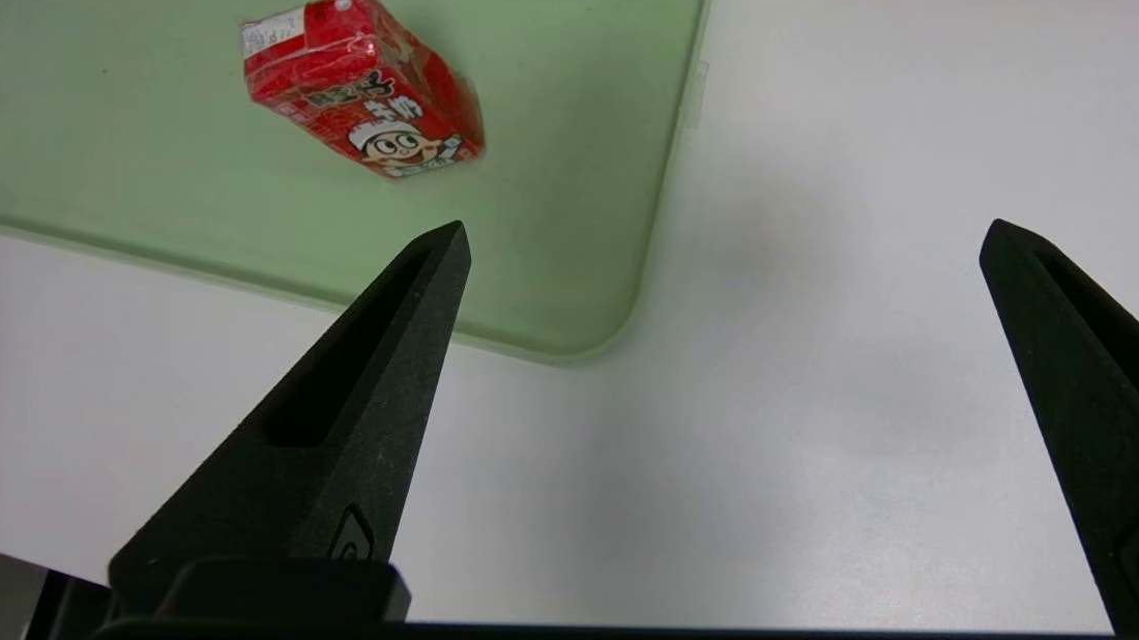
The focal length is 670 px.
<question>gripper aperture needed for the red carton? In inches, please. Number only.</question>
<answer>2.1</answer>
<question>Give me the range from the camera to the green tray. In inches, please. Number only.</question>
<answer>12.6</answer>
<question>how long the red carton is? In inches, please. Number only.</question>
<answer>3.4</answer>
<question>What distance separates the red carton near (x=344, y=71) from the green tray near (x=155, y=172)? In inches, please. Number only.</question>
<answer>6.8</answer>
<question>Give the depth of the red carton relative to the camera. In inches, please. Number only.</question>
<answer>8.6</answer>
